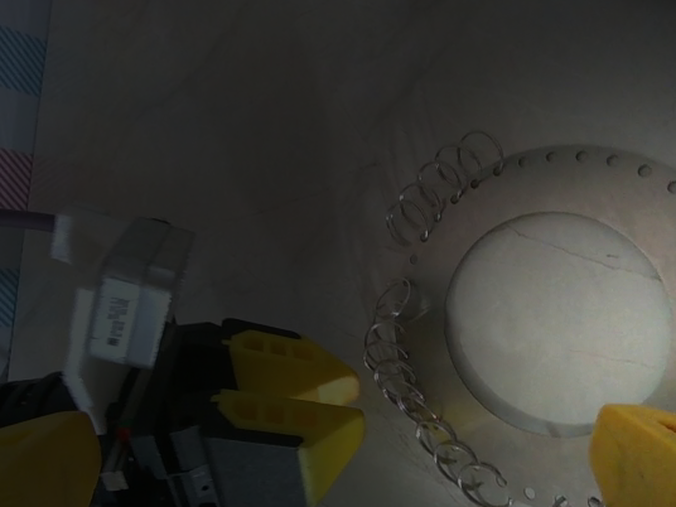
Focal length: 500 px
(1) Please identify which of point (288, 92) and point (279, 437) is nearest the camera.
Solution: Point (279, 437), by the look of it.
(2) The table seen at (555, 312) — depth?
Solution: 7.7 in, roughly.
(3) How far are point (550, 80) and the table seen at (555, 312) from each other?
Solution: 3.8 in
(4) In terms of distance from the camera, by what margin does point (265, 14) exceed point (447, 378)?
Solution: Roughly 4.8 in farther from the camera.
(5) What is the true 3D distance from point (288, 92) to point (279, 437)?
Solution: Just about 8.6 in.
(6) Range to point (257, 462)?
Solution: It's roughly 7.1 in from the lens.
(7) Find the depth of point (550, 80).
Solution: It's 8.0 in away.
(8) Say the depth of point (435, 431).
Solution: Depth: 8.9 in.
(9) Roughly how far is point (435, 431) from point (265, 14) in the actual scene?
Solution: They're about 11.5 in apart.
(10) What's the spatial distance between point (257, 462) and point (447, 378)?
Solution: approx 3.6 in
